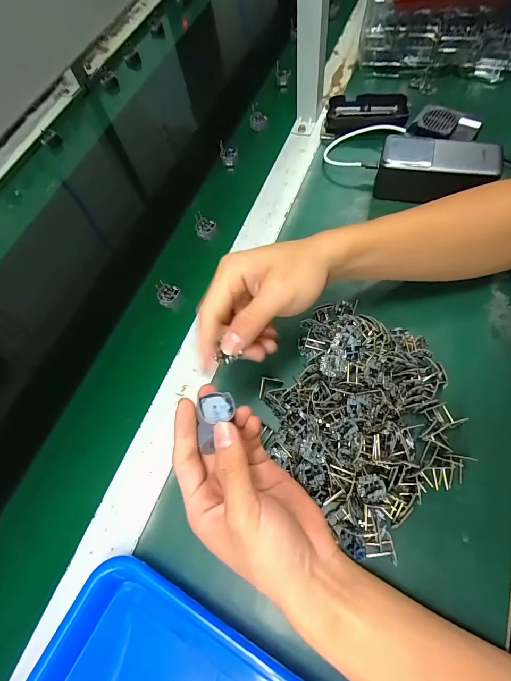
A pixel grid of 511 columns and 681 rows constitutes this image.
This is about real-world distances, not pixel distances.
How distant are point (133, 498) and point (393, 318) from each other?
0.323 metres

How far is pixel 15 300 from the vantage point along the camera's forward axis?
862 mm

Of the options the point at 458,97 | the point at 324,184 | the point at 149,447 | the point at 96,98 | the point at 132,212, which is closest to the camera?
the point at 149,447

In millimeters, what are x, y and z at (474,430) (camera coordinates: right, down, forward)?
(197, 81, 302)

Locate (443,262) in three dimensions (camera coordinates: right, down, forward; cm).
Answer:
(17.3, -7.1, 31.1)

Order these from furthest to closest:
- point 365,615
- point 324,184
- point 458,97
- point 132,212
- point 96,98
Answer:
1. point 132,212
2. point 96,98
3. point 458,97
4. point 324,184
5. point 365,615

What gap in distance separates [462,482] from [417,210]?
9.56 inches

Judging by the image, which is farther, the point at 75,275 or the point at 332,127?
the point at 75,275

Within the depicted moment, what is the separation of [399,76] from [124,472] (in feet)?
2.198

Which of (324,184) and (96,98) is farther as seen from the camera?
(96,98)

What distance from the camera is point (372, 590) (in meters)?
0.220

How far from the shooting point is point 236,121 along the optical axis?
0.989 m

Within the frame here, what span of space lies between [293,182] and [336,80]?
222 mm

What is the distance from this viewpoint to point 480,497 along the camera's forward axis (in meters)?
0.287

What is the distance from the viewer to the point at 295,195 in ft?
1.496

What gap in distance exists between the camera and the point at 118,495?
321 millimetres

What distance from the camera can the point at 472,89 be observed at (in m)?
0.514

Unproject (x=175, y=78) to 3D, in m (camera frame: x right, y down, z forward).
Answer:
(-0.190, -0.625, 0.825)

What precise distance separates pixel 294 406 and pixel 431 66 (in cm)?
55.6

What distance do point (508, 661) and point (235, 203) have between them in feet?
1.772

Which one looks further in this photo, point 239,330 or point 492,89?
point 492,89

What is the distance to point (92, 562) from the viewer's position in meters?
0.298

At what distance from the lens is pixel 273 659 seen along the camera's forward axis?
0.784 ft
